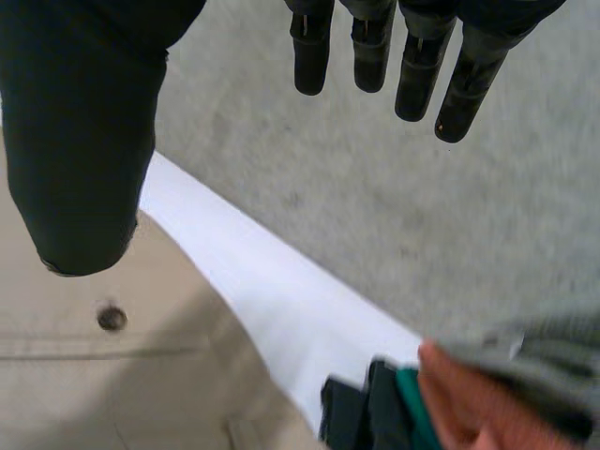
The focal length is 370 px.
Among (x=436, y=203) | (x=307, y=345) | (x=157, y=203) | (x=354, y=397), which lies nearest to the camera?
(x=354, y=397)

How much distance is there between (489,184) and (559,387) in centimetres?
42.3

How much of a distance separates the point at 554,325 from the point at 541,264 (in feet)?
1.295

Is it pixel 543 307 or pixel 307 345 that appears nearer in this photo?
pixel 307 345

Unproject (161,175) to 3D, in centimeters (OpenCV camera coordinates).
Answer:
(-21.7, -7.4, 59.1)

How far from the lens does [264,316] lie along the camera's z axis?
0.404m

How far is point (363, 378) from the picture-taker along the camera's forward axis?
0.410 meters

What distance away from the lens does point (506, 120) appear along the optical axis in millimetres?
540

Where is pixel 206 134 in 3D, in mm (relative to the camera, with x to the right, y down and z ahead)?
(-160, -156, 657)

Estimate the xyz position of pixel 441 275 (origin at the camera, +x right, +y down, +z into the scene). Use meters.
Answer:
(0.235, 0.087, 0.602)

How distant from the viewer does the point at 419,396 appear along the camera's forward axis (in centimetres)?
32.0

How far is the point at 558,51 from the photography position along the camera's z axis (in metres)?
0.510

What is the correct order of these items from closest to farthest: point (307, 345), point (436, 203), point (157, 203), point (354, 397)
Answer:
point (354, 397)
point (307, 345)
point (157, 203)
point (436, 203)

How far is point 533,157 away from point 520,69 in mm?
127

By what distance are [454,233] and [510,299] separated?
137 millimetres

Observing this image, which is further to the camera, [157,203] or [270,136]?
[270,136]

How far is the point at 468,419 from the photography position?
240 millimetres

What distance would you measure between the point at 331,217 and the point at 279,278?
6.62 inches

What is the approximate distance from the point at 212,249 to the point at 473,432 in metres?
0.337

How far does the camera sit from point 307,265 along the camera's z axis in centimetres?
61.7

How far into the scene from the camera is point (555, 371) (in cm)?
20.5

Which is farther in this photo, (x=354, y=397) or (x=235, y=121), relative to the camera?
(x=235, y=121)

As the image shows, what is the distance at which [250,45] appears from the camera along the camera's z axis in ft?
2.002
